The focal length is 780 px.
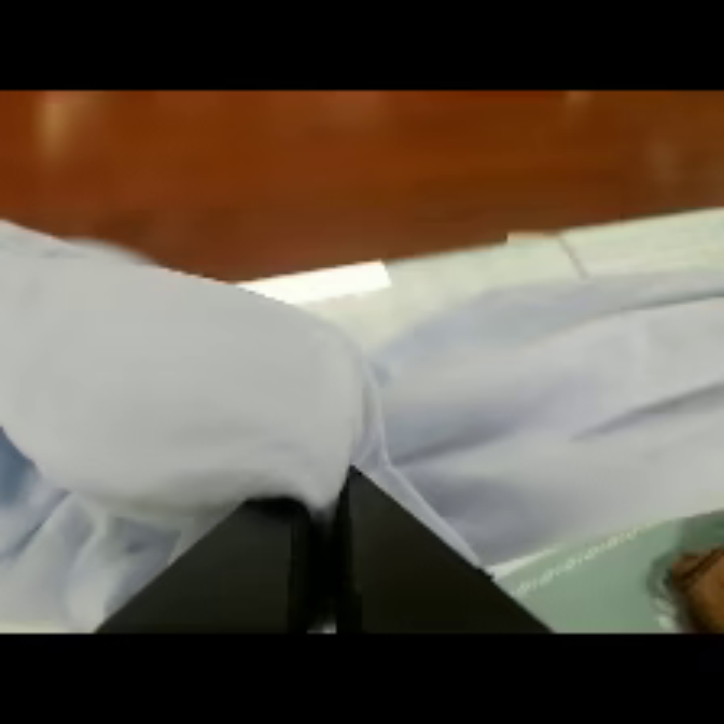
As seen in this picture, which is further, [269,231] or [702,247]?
[702,247]

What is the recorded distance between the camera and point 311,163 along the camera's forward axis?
92.5 centimetres

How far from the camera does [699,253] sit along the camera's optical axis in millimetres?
1132

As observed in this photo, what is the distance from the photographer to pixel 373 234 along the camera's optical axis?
0.929 metres

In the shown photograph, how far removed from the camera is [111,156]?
2.742ft

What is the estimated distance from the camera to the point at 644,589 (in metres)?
0.817

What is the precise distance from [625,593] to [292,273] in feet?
1.601

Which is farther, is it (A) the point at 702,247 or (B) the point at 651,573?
(A) the point at 702,247

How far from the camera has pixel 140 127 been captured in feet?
2.800

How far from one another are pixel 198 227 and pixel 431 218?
0.306 meters

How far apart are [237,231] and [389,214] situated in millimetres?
204

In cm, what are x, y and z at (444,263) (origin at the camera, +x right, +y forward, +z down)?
(12.7, 92.4, -13.2)

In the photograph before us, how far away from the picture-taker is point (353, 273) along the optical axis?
0.885 m

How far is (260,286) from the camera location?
0.829 meters

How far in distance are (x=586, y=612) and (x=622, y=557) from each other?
3.46 inches

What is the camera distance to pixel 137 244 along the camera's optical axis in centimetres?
80.9

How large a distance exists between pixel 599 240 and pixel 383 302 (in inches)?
15.10

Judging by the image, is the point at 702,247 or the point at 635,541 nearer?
the point at 635,541

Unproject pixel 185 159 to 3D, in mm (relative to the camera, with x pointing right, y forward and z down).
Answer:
(-170, 871, -241)

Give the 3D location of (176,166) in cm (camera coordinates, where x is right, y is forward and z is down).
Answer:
(-18.0, 86.5, -23.2)

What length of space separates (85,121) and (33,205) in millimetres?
115
